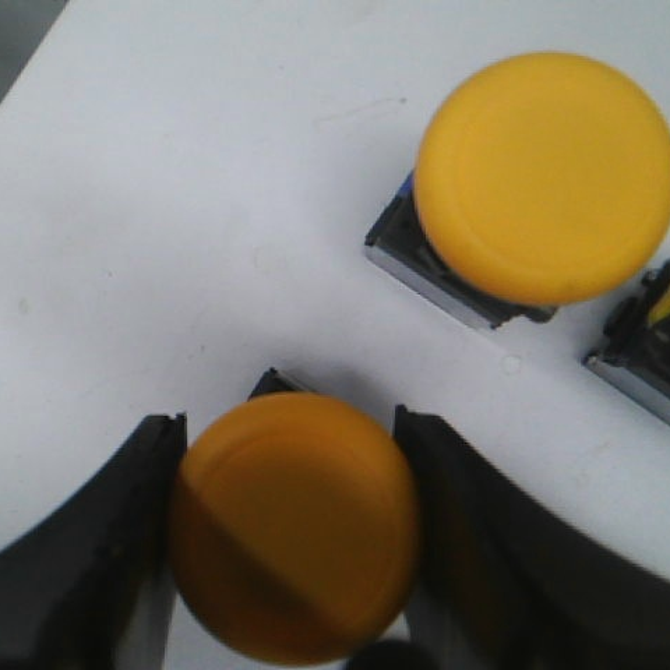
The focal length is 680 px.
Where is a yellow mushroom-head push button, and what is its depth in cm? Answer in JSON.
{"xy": [293, 546], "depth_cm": 9.7}
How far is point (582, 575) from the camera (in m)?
0.073
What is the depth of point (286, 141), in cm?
18.0
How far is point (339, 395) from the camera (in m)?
0.175
